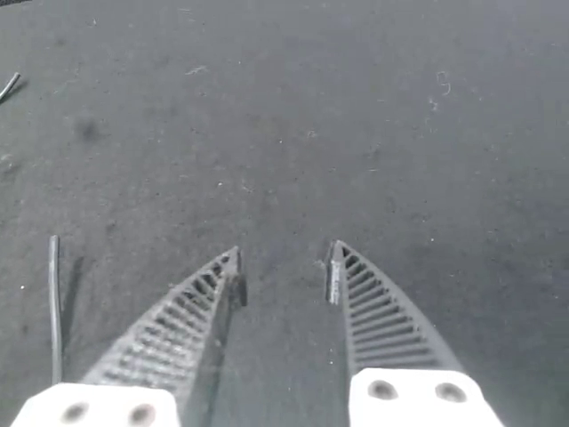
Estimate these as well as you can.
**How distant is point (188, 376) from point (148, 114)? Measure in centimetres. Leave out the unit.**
22

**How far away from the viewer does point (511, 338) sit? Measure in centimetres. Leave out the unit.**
18

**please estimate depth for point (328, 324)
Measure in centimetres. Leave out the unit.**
19

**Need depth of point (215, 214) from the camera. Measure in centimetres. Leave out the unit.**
23

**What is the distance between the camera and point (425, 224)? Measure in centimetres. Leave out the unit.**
21

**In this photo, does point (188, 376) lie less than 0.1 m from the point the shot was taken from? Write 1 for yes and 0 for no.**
1

